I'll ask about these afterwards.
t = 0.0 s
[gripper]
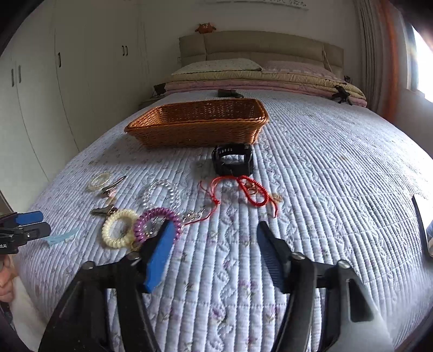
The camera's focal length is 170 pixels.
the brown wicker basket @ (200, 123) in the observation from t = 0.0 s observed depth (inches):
10.2
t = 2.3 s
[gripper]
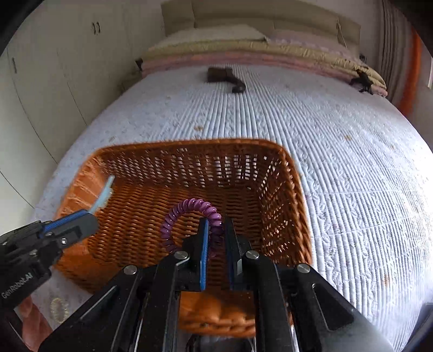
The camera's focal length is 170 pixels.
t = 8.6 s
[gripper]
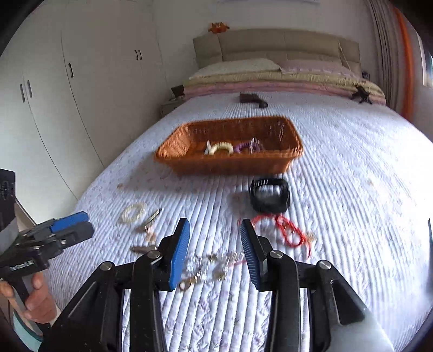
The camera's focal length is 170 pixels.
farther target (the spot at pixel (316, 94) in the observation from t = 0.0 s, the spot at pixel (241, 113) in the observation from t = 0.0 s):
spot at pixel (316, 94) in the observation from t = 0.0 s
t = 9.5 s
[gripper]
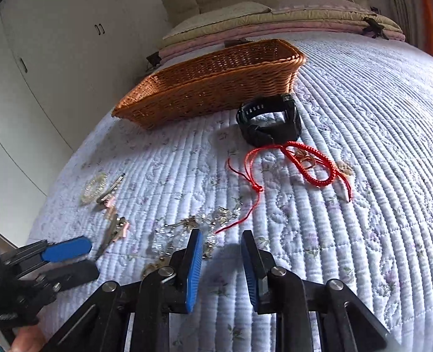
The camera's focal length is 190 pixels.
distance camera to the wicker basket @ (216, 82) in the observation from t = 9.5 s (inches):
7.9
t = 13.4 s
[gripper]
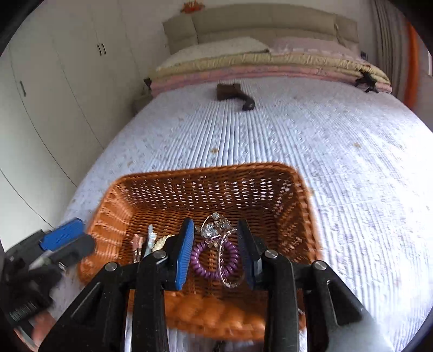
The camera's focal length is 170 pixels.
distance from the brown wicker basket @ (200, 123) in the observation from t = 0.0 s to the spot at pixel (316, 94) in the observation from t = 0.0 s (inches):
47.7
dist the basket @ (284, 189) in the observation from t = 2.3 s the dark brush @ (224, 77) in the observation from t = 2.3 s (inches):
21.1
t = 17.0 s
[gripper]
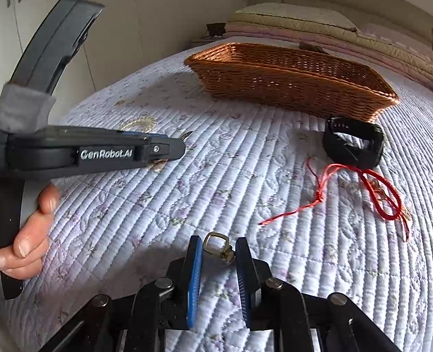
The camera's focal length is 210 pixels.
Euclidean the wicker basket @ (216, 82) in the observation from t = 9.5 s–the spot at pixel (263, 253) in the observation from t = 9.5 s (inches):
7.2
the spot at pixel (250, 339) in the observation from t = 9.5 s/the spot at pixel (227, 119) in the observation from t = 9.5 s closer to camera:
spot at pixel (250, 339) in the observation from t = 9.5 s
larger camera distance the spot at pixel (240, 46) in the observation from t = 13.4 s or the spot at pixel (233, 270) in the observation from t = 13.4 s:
spot at pixel (240, 46) in the observation from t = 13.4 s
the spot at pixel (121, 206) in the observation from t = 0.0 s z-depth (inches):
8.2
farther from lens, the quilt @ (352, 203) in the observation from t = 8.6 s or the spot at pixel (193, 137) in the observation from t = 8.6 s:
spot at pixel (193, 137) in the observation from t = 8.6 s
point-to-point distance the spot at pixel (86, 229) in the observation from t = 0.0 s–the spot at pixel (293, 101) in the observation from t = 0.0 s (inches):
35.2
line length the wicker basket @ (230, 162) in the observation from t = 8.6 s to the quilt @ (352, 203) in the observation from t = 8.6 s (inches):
9.1
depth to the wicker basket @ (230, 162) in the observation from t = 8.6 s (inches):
11.3
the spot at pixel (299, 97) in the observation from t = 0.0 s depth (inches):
32.5
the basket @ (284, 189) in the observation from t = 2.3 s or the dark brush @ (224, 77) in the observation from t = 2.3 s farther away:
dark brush
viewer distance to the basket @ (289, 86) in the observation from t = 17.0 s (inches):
8.9
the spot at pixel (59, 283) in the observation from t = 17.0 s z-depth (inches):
4.3
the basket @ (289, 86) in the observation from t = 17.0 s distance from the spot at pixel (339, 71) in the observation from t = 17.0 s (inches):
7.0
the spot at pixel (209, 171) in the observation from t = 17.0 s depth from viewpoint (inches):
7.2
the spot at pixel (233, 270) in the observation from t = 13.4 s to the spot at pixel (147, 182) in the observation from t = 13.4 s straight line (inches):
6.8
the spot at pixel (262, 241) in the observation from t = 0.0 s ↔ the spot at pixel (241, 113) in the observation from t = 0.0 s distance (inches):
14.6
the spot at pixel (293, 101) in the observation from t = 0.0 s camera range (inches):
27.3
